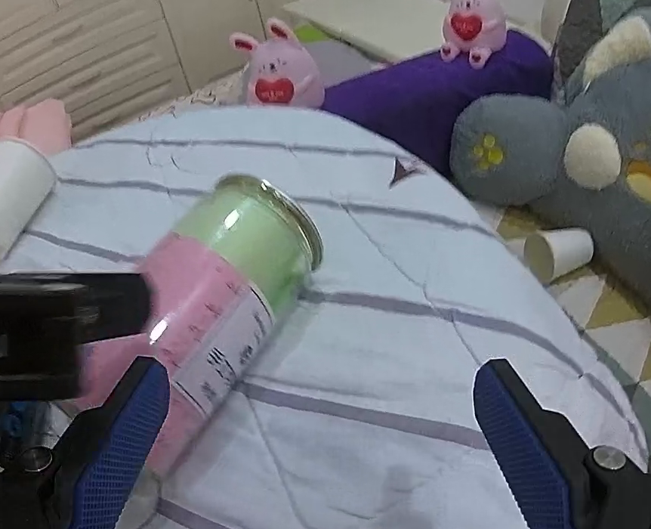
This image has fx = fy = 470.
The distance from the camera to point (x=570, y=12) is 65.5 cm.
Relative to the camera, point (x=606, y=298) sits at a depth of 57.5 cm.
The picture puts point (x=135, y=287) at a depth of 11.9 cm.
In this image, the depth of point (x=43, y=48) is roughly 149.0 cm.
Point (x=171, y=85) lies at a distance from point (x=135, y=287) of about 199.7 cm.
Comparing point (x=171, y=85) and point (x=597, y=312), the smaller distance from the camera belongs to point (x=597, y=312).
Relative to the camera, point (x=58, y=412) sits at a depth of 21.2 cm.
